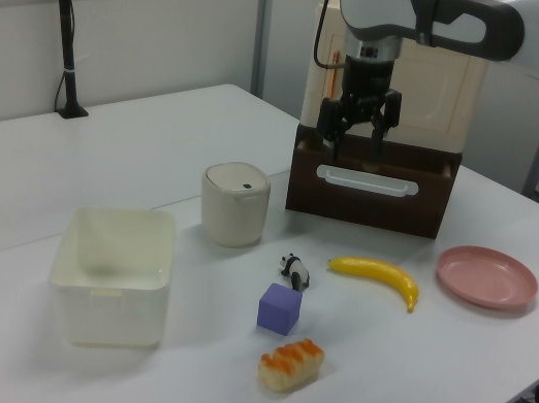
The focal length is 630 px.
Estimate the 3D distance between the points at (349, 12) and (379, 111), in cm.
24.4
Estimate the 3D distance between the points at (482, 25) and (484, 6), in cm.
1.9
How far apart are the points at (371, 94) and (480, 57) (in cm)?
27.0
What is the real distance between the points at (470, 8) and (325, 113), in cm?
32.6
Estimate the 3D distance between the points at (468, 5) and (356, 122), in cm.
33.5
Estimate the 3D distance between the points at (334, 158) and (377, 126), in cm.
10.2
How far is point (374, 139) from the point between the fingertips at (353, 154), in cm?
4.8
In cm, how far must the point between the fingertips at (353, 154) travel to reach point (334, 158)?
5.0
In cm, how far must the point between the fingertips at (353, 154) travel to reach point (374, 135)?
5.1
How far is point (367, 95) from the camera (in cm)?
96.5
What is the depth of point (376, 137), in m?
1.064
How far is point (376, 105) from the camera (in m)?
1.000
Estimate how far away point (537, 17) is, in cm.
65.4
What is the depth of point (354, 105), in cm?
99.0
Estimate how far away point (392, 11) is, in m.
0.757
